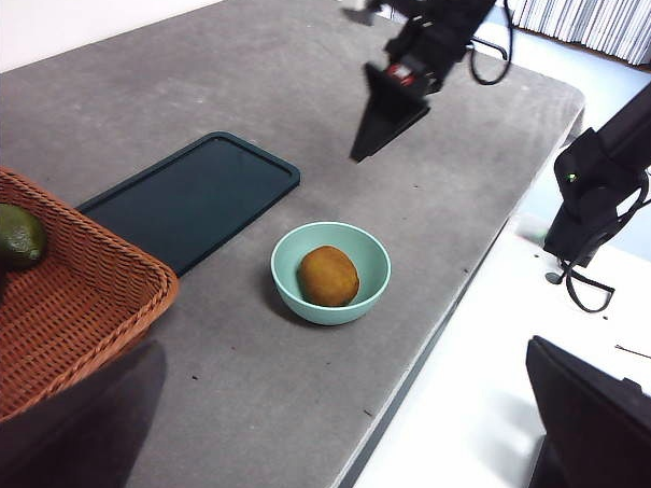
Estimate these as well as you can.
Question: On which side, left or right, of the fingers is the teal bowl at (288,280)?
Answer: left

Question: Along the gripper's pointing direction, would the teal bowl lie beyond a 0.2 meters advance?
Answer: yep

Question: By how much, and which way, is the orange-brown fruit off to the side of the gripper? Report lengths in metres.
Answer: left: 0.022 meters

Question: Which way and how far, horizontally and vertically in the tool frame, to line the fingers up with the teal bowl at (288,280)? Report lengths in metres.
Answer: left: 0.063 meters / down: 0.154 meters

